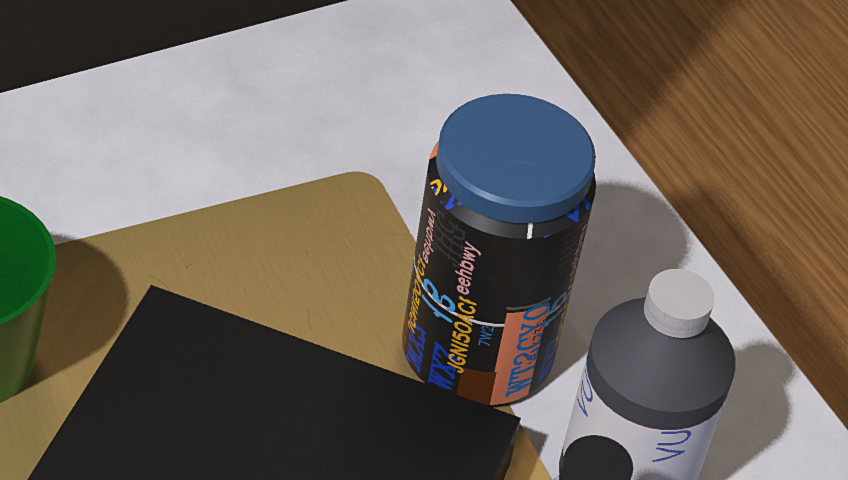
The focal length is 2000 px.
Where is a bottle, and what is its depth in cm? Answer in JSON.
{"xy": [657, 378], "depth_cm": 90.6}
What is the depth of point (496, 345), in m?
0.980
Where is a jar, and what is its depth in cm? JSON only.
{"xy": [498, 246], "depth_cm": 92.7}
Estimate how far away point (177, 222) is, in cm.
108.5
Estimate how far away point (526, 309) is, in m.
0.963
